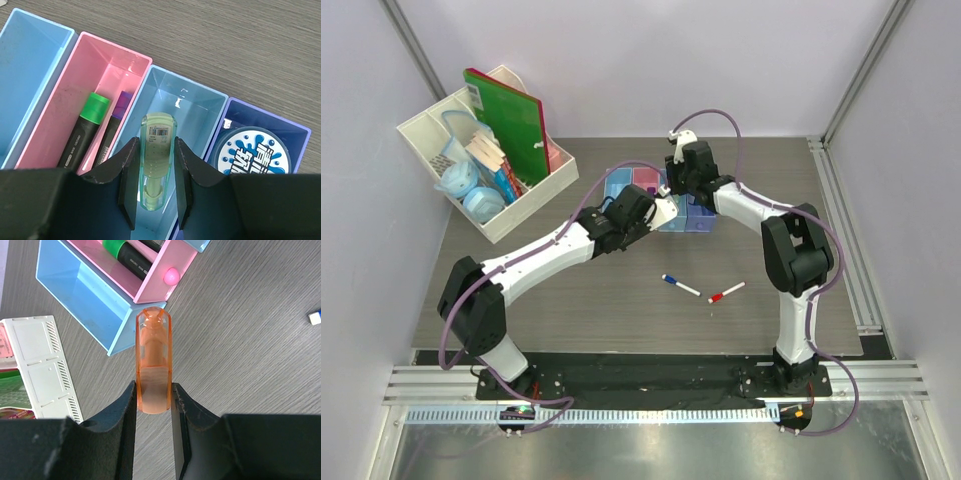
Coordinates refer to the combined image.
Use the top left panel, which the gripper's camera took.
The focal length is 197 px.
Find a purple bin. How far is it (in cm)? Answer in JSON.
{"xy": [301, 135], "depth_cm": 16.7}
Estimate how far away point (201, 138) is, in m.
0.205
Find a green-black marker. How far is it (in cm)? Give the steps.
Position in the image: (85, 127)
Edge pixels: (74, 128), (92, 137)
Size in the image = sqrt((92 - 74)^2 + (137 - 128)^2) = 20 px
Actual size ≈ 2.5 cm
Distance from the camera = focal length * actual size / size in the image = 197 * 2.5 / 20 = 24.6 cm
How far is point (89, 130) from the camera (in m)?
0.226
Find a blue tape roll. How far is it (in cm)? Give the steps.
Position in the image: (256, 152)
Edge pixels: (215, 151), (287, 149)
Size in the image = sqrt((287 - 215)^2 + (151 - 149)^2) = 72 px
Actual size ≈ 5.9 cm
Distance from the camera = focal length * actual size / size in the image = 197 * 5.9 / 72 = 16.1 cm
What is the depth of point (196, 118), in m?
0.235
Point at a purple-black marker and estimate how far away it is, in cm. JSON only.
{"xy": [114, 125], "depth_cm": 22.6}
